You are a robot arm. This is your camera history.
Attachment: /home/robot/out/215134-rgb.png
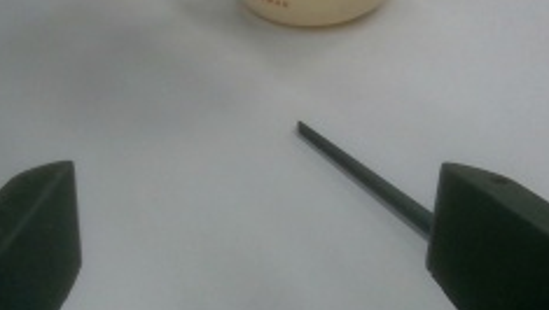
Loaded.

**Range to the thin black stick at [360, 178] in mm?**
231 mm or so.

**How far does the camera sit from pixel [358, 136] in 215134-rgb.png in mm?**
Somewhere near 252 mm.

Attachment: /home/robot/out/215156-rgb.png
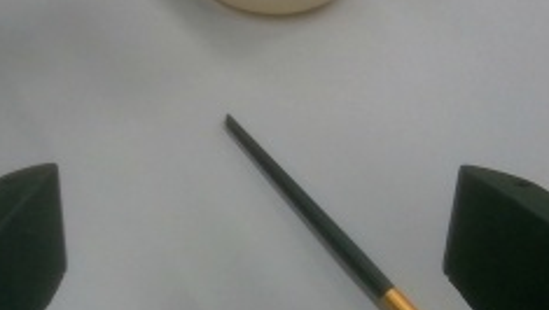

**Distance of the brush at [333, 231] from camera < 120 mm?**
No.

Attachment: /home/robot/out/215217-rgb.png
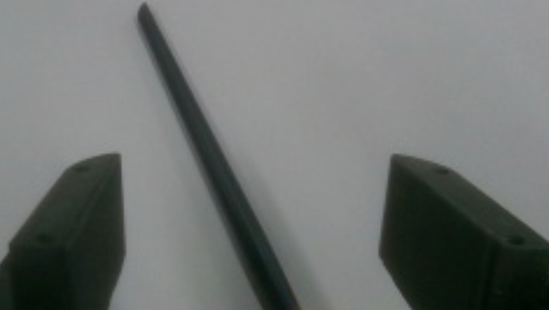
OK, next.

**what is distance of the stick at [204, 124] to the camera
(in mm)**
About 155 mm from the camera.

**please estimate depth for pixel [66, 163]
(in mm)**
Close to 147 mm.

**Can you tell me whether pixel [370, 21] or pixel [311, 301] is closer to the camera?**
That would be pixel [311, 301].

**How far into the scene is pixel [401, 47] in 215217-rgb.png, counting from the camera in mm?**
Estimated at 181 mm.

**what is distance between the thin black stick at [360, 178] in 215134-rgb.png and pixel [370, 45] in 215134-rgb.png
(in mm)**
Around 103 mm, point to point.

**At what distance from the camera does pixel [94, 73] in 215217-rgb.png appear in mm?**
159 mm, roughly.

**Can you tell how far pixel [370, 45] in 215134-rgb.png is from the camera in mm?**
302 mm or so.

